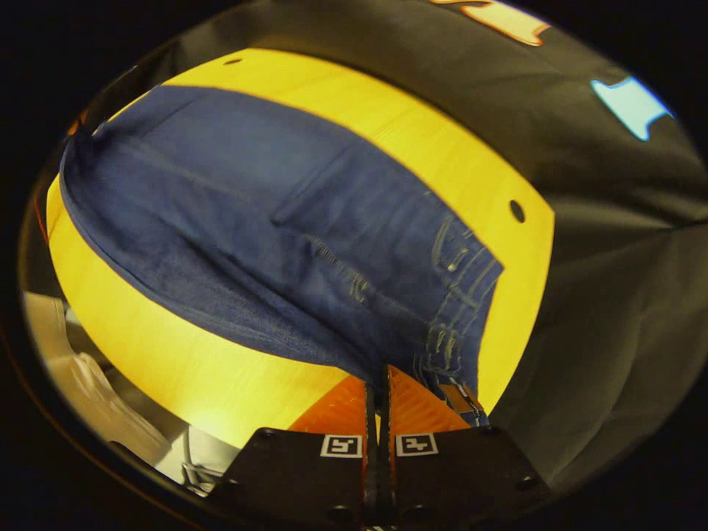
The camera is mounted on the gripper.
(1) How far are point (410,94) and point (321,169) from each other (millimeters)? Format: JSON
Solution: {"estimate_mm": 273}
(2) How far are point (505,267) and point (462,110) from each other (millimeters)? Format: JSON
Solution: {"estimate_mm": 311}
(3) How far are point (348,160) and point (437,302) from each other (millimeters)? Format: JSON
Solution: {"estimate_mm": 214}
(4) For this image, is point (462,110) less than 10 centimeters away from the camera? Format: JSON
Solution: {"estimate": false}
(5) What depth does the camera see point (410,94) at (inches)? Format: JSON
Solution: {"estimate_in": 12.1}
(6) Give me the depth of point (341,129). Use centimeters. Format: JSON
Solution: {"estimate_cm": 26.3}
